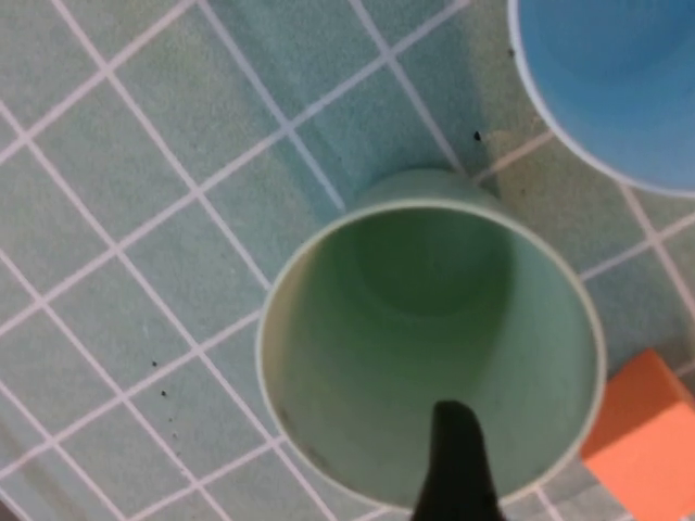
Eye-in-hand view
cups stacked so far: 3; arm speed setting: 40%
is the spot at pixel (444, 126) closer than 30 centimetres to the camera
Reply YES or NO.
YES.
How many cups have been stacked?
3 cups
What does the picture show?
A top-down view of a pale green cup on a green surface with a grid of pale lines, with part of a blue cup and an orange block at the right and a dark gripper tip at the bottom.
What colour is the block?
Orange
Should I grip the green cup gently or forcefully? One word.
Gently
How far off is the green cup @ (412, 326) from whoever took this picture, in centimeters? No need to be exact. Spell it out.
Twenty-two centimetres.
